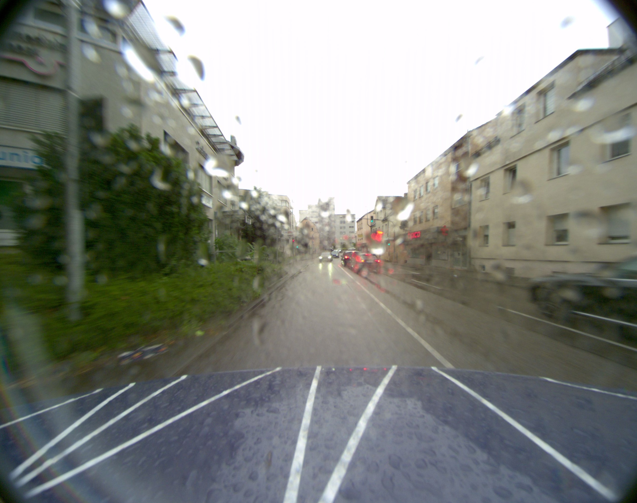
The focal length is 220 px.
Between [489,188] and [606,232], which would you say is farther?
[489,188]

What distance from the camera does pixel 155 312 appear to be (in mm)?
3758

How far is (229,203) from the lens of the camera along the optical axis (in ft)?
64.5

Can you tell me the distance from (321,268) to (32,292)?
1871cm

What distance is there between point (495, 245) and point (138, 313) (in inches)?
642

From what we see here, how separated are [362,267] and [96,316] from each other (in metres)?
13.7

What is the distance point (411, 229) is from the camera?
85.1ft

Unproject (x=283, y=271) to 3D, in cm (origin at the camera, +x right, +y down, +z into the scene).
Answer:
(-216, 104, 1334)

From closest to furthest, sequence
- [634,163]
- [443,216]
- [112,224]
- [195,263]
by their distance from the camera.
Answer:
1. [112,224]
2. [195,263]
3. [634,163]
4. [443,216]

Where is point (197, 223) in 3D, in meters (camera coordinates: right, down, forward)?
(-3.18, -0.79, 5.81)

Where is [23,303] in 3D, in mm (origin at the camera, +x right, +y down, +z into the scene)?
(-4163, 689, 3141)

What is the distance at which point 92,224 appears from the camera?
4.05 m

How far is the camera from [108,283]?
431 centimetres

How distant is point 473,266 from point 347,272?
332 inches

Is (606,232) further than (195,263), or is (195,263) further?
(606,232)

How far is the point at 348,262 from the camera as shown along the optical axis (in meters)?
21.7

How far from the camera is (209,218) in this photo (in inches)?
587

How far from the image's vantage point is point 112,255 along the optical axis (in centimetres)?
420

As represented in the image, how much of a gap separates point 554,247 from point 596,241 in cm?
168

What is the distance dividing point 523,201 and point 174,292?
15.2 metres

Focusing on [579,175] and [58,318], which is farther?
[579,175]

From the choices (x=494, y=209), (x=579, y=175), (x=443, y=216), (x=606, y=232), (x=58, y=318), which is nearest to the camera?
(x=58, y=318)

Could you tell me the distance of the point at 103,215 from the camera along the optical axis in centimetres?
436
